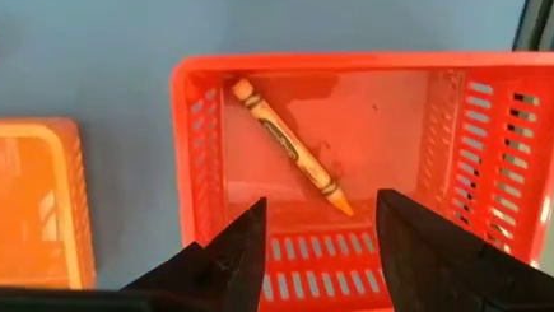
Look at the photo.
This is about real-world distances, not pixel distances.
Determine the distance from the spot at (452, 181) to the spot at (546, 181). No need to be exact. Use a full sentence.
In the real scene, the spot at (452, 181) and the spot at (546, 181) are separated by 5 centimetres, point to point.
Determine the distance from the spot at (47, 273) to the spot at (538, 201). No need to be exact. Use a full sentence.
In the real scene, the spot at (47, 273) and the spot at (538, 201) are separated by 24 centimetres, point to point.
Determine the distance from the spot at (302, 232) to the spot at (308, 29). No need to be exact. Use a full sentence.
In the real scene, the spot at (302, 232) and the spot at (308, 29) are separated by 11 centimetres, point to point.
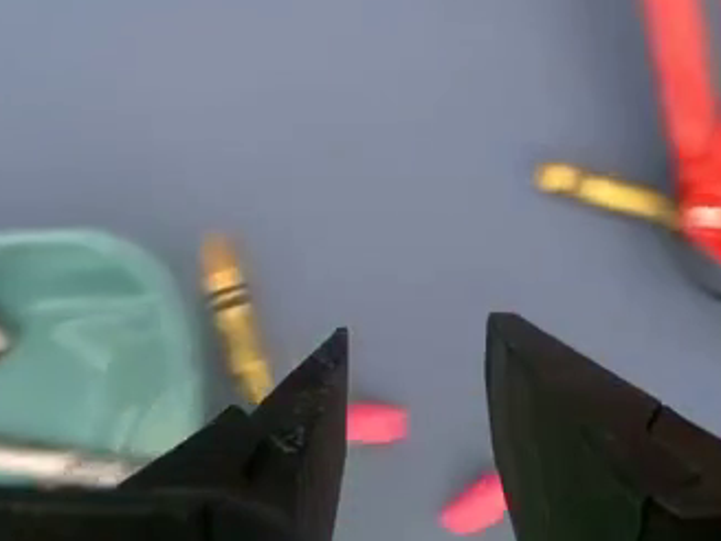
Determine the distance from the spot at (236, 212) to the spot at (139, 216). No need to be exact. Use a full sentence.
In the real scene, the spot at (236, 212) and the spot at (139, 216) are separated by 3 centimetres, point to point.
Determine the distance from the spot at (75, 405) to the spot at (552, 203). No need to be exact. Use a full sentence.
In the real scene, the spot at (75, 405) and the spot at (552, 203) are separated by 16 centimetres, point to point.
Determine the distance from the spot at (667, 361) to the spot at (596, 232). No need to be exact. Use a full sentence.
In the real scene, the spot at (667, 361) and the spot at (596, 232) are separated by 4 centimetres, point to point.
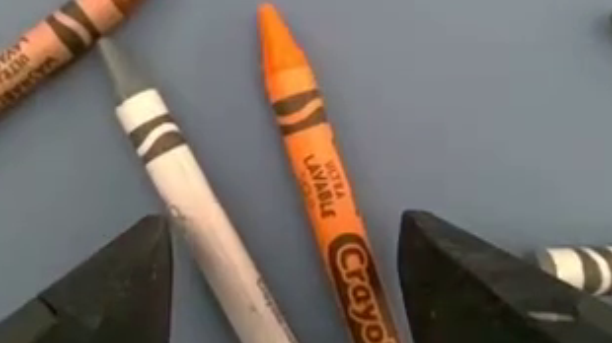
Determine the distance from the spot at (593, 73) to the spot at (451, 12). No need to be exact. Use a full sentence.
In the real scene, the spot at (593, 73) and the spot at (451, 12) are separated by 3 centimetres, point to point.
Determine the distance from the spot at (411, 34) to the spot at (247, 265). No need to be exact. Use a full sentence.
In the real scene, the spot at (411, 34) and the spot at (247, 265) are separated by 5 centimetres, point to point.
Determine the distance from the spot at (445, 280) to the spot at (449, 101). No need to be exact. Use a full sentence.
In the real scene, the spot at (445, 280) and the spot at (449, 101) are separated by 4 centimetres, point to point.
